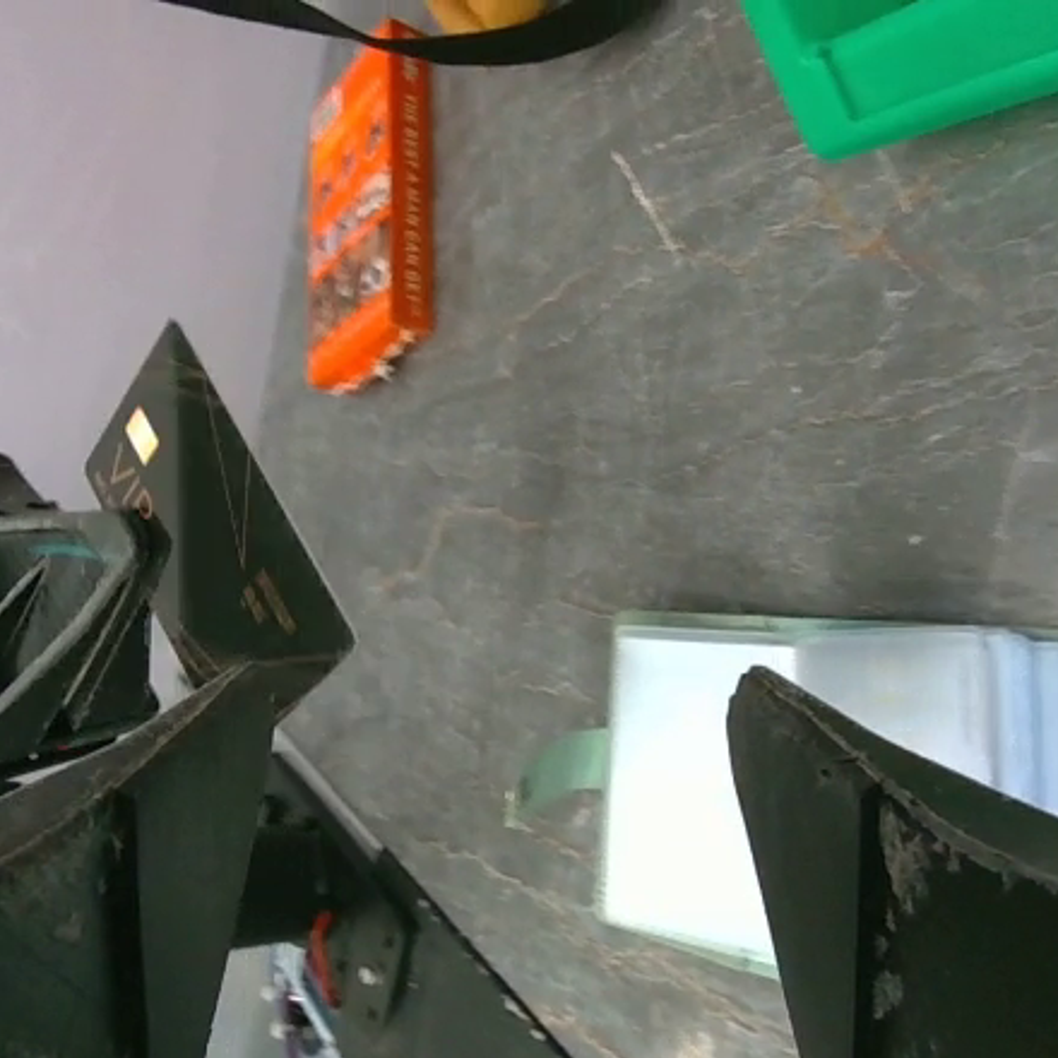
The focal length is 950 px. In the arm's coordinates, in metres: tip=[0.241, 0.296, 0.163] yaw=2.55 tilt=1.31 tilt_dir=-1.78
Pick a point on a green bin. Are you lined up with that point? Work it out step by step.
Green bin: pixel (876, 73)
Going straight down, the gripper lands at: (959, 721)
Offset right in the image ≈ 0.019 m (as if seen from straight overhead; perspective puts the point's pixel left of the landing spot)
Offset up in the image ≈ 0.153 m
Image right, in the arm's axes = (cos(yaw), sin(yaw)) = (cos(2.55), sin(2.55)) = (-0.830, 0.558)
Image up, in the arm's axes = (-sin(yaw), cos(yaw)) = (-0.558, -0.830)
Move = offset right × image right + offset up × image up = 0.019 × (-0.830, 0.558) + 0.153 × (-0.558, -0.830) = (-0.101, -0.116) m
New position = tip + move = (0.241, 0.296) + (-0.101, -0.116) = (0.140, 0.180) m
Distance to move = √((-0.101)² + (-0.116)²) = 0.154 m
Lined up (within 0.02 m)? 0.154 ≥ 0.02, so no
